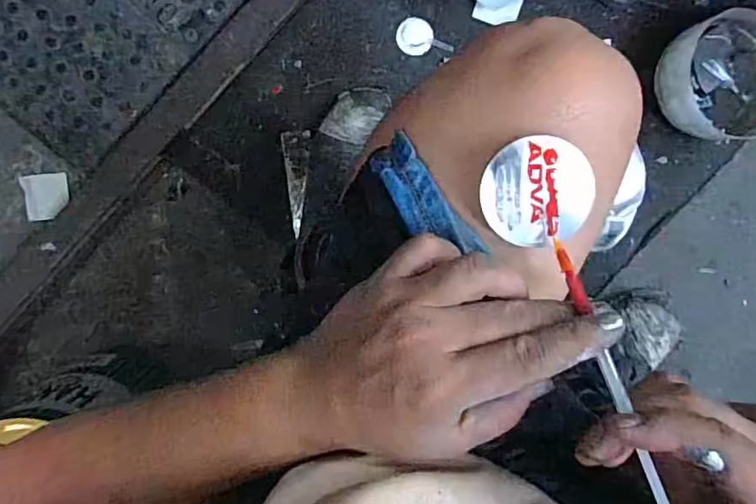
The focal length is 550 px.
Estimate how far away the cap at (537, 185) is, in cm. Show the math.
Edge pixels: (479, 191), (595, 191)
Real size ≈ 6.0 cm
Size in the image = 595 - 479 = 116 px
Depth = focal length · real size / size in the image = 550 · 6.0 / 116 = 28.4 cm
